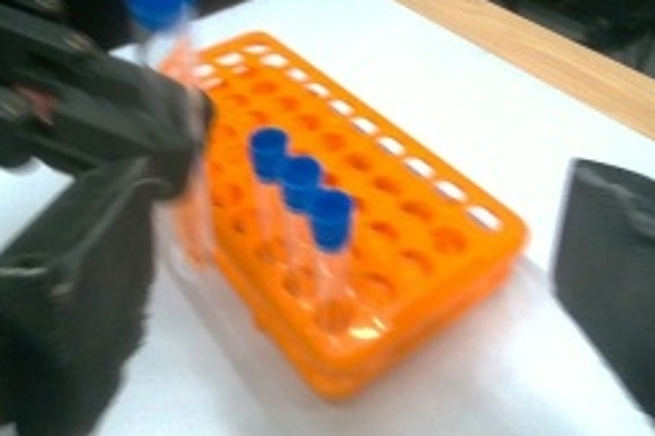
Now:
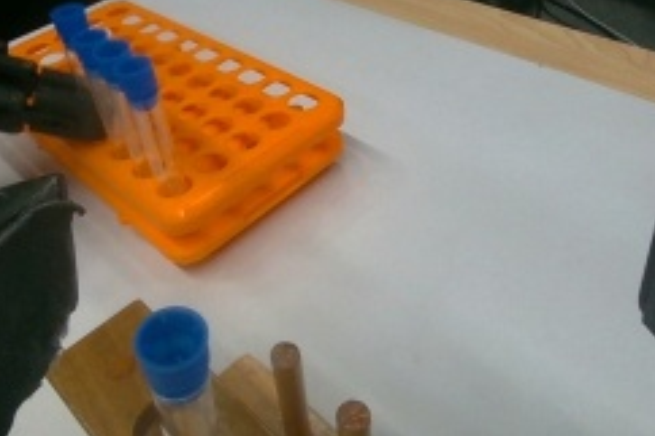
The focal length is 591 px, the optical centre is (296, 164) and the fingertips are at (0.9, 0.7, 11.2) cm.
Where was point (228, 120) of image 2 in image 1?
[394, 227]
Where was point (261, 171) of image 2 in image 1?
[433, 309]
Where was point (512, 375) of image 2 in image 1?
out of view
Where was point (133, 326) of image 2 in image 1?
out of view
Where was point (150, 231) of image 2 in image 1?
[293, 351]
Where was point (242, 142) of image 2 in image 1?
[411, 263]
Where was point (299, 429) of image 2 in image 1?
out of view
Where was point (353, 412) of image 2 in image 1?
out of view
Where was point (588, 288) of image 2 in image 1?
out of view
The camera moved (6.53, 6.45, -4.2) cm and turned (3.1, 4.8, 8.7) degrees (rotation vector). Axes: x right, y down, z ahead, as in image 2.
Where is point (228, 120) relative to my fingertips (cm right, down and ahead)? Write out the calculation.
Match in image 1: (394, 227)
Lens distortion: small
Without the rotation = (394, 227) rotated by (-3.1, -4.8, -8.7) degrees = (355, 247)
Shift in x = 355 - 228 = 127 px
Pixels from centre = 355 - 296 = 59 px
Depth = (focal length * move right - pixels from centre * move ahead) / shift = (591 * 6.53 - 59 * (-4.2)) / 127 = (3859.23 - (-247.8)) / 127 = 4107.03 / 127 = 32.3 cm
Right of the camera = (x - centre x) * depth / focal length = (228 - 296) * 32.3 / 591 = -3.7 cm
Down from the camera = (y - centre y) * depth / focal length = (120 - 164) * 32.3 / 591 = -2.4 cm
From the fingertips = (right, down, depth) - fingertips = (-3.7, -2.4, 32.3) - (0.9, 0.7, 11.2) = (-4.6, -3.1, 21.1) cm
Would the fingertips close on that exact spot? no
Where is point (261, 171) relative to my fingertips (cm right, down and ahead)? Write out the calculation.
Match in image 1: (433, 309)
Lens distortion: small
Without the rotation = (433, 309) rotated by (-3.1, -4.8, -8.7) degrees = (406, 322)
Shift in y = 322 - 171 = 151 px
Pixels from centre = 322 - 164 = 158 px
Depth = (focal length * move down - pixels from centre * move ahead) / shift = (591 * 6.45 - 158 * (-4.2)) / 151 = (3811.95 - (-663.6)) / 151 = 4475.55 / 151 = 29.6 cm
Right of the camera = (x - centre x) * depth / focal length = (261 - 296) * 29.6 / 591 = -1.8 cm
Down from the camera = (y - centre y) * depth / focal length = (171 - 164) * 29.6 / 591 = 0.4 cm
From the fingertips = (right, down, depth) - fingertips = (-1.8, 0.4, 29.6) - (0.9, 0.7, 11.2) = (-2.7, -0.3, 18.4) cm
Would the fingertips close on that exact spot? no
